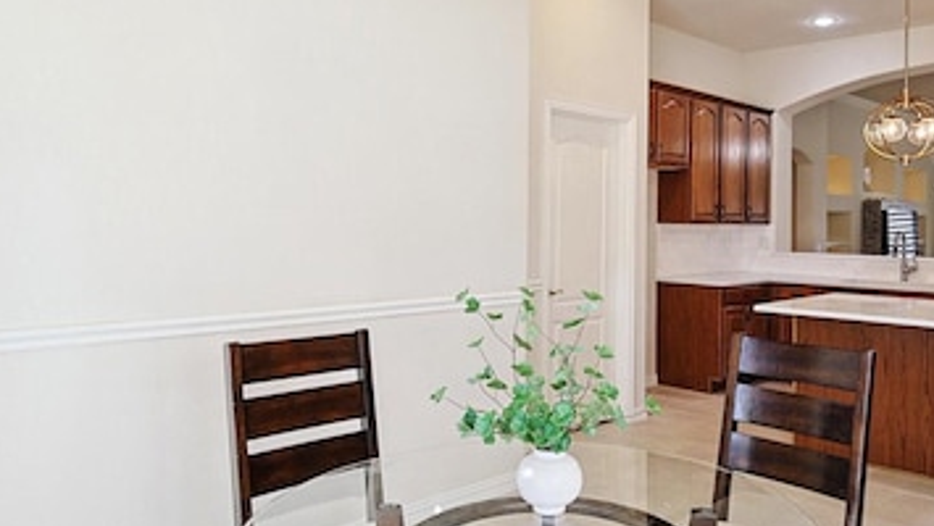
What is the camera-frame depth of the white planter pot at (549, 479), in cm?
171.8
